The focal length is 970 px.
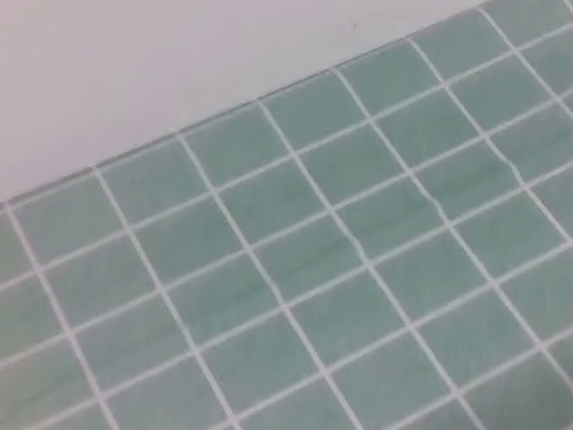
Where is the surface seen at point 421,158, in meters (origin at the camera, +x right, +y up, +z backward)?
(0.072, 0.030, -0.515)

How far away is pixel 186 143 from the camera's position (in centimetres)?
53.3

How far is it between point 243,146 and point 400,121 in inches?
3.42

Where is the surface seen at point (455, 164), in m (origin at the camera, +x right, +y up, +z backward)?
(0.089, 0.027, -0.510)

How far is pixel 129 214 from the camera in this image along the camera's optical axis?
0.517 metres

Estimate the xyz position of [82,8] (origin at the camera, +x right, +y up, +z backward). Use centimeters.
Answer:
(-8.6, 8.7, -42.0)

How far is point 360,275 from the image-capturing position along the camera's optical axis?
1.576ft

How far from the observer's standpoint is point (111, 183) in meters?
0.523

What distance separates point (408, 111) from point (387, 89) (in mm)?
20

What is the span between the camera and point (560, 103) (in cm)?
52.5

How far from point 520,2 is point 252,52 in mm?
173

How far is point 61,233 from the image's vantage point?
514 millimetres

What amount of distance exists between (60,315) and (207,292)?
0.074 m

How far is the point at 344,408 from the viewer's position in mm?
448

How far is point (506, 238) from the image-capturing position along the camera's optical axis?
0.482m

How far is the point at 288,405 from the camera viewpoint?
1.484 ft

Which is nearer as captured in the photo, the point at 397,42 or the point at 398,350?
the point at 398,350

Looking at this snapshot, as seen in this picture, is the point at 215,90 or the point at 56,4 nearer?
the point at 56,4

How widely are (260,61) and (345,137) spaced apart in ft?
0.202
